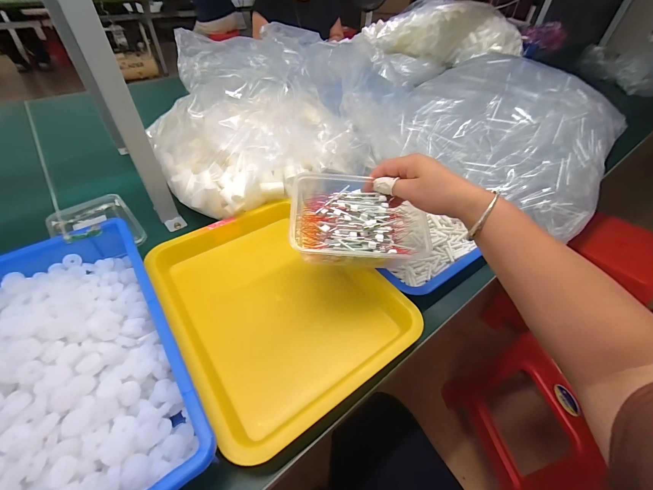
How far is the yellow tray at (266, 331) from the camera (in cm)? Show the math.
Endpoints: (180, 235), (270, 458)
Physical span ≈ 33.5 cm
Span in pixels = √((270 − 180)² + (458 − 235)²) = 240 px
Focal length ≈ 300 px
Depth = focal length × physical span ÷ span in pixels = 300 × 33.5 ÷ 240 = 41.9 cm
